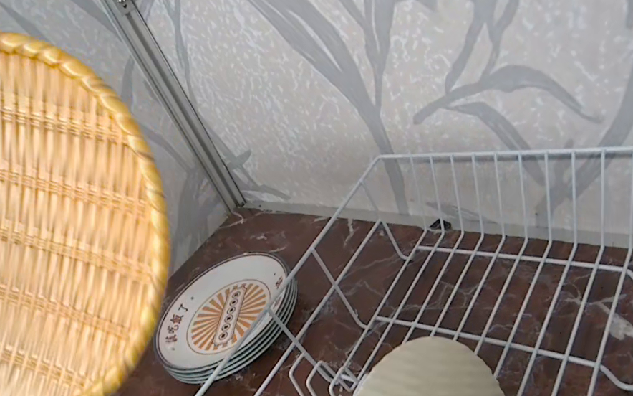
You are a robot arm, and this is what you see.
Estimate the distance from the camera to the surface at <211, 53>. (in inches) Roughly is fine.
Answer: It's about 31 inches away.
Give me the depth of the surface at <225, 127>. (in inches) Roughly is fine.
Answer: About 35 inches from the camera.
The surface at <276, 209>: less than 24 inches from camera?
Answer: nope
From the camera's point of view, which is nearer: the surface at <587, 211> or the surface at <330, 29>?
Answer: The surface at <587, 211>.
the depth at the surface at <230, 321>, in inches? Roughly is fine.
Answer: It's about 25 inches away.
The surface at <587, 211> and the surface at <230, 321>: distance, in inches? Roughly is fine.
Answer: ~18 inches
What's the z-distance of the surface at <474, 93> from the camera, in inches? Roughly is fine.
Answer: That's 22 inches.
